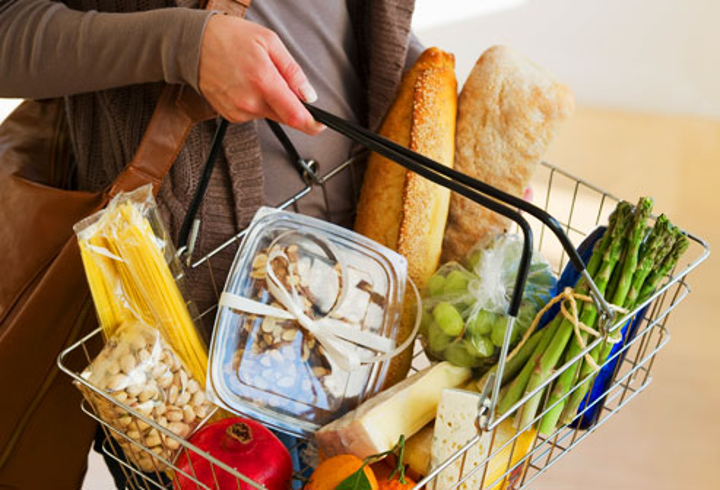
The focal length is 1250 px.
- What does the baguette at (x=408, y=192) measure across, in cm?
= 7.8
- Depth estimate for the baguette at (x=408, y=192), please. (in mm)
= 1161
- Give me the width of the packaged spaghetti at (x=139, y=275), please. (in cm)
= 7.5
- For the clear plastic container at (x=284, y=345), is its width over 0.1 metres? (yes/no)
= Yes.
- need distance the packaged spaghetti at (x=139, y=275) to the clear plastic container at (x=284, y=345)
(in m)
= 0.133
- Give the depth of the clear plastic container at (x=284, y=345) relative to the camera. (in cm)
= 104.5
